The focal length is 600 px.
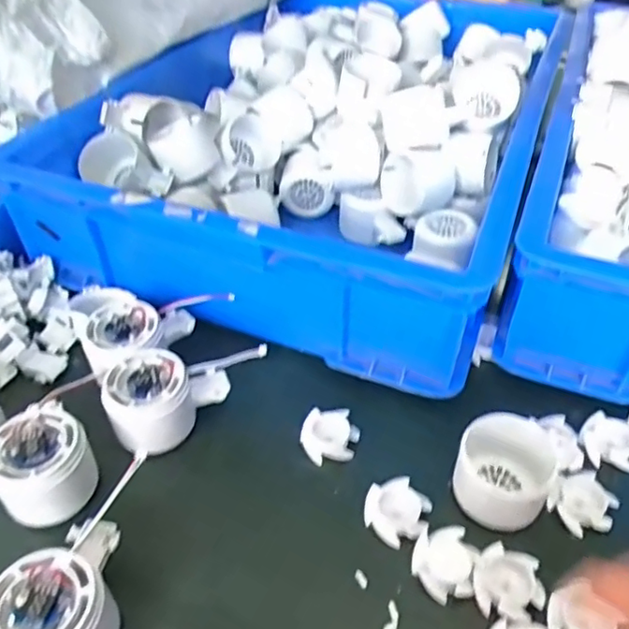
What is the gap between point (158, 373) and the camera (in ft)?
1.371

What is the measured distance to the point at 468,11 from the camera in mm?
793

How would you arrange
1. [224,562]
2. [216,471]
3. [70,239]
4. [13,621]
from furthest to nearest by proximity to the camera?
[70,239]
[216,471]
[224,562]
[13,621]

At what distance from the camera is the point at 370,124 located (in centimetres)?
56.0

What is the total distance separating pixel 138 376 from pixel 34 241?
204mm

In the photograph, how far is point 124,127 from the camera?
1.905 ft

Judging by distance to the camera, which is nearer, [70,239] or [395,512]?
[395,512]

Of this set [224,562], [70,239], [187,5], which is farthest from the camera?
[187,5]

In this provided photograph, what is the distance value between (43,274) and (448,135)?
0.389 metres

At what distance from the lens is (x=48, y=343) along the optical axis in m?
0.488

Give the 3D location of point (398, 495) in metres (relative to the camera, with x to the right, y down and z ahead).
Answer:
(0.055, 0.118, 0.392)

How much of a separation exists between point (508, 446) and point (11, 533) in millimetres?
323

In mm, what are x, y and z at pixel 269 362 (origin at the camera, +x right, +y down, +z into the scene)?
(-35, 38, 467)

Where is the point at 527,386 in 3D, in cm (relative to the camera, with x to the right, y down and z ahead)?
(17.1, 5.7, 47.8)

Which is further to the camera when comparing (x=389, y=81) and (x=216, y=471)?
(x=389, y=81)

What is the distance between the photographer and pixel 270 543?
0.371 metres

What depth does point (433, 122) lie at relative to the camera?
54.9cm

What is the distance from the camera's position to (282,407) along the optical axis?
441 mm

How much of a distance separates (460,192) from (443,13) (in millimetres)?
351

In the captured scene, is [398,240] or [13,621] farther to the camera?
[398,240]

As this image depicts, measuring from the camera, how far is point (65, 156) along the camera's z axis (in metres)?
0.546

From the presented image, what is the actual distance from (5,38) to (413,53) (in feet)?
1.537

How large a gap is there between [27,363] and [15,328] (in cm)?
3.1
